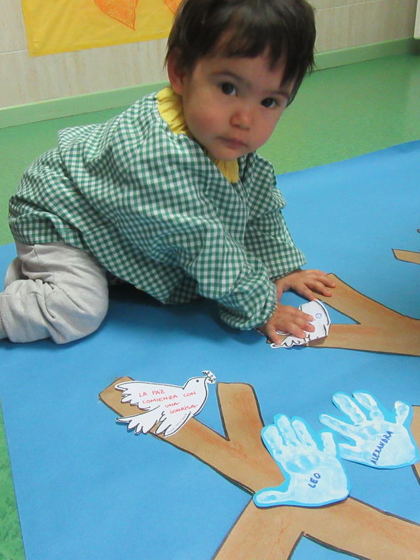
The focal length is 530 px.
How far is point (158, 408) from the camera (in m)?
0.615
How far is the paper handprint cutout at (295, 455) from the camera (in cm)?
52.0
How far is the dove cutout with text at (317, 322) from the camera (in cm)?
71.6
